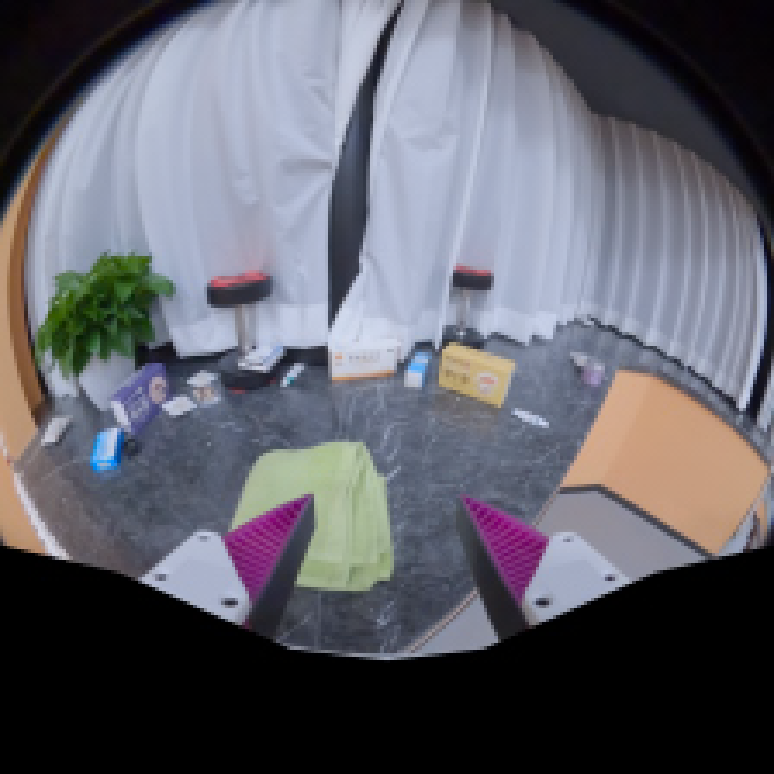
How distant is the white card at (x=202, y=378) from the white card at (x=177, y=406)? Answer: 0.133 m
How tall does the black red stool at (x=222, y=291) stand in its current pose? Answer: 0.261 m
